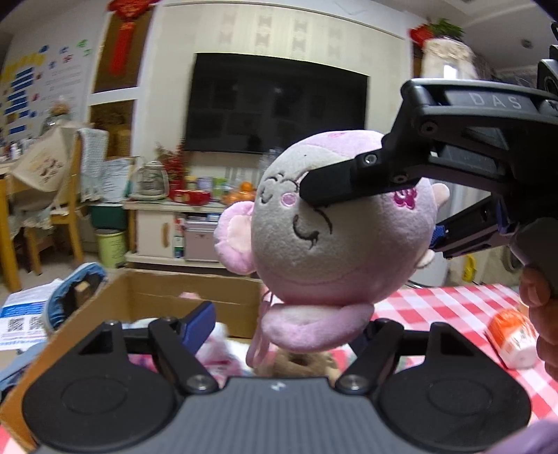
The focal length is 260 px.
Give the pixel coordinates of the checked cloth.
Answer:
[436,307]

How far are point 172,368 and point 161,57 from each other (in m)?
1.88

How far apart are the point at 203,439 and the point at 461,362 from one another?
0.07 metres

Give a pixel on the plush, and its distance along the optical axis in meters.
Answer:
[330, 227], 0.117 meters

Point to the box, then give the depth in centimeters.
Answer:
[146, 296], 33.3 centimeters

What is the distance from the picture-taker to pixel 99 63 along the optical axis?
1.16 meters

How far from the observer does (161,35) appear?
3.892 ft

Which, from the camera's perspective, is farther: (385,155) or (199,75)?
(199,75)

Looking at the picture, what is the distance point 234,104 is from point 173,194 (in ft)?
2.14

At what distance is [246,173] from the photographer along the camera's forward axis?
1.58 meters

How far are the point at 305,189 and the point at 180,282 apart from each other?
0.902 feet

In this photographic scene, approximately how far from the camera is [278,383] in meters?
0.06

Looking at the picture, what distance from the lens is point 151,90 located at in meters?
1.32

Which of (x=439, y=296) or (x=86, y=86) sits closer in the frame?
(x=439, y=296)

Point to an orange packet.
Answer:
(510,339)

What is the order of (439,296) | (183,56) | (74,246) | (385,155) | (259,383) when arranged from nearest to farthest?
(259,383)
(385,155)
(439,296)
(74,246)
(183,56)

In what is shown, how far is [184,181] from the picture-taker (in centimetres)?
145.7

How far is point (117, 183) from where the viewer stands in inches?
54.61

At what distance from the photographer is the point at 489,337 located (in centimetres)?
35.6

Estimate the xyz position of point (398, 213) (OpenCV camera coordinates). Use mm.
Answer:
(54, -14, 108)

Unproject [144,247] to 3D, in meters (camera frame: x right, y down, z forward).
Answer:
(-0.771, 0.016, 1.360)
